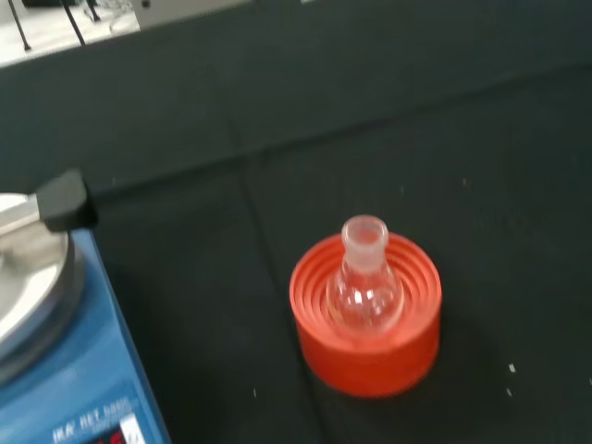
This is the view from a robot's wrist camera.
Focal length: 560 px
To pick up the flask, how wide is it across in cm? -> 4.0
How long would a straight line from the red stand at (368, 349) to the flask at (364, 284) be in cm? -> 3.8
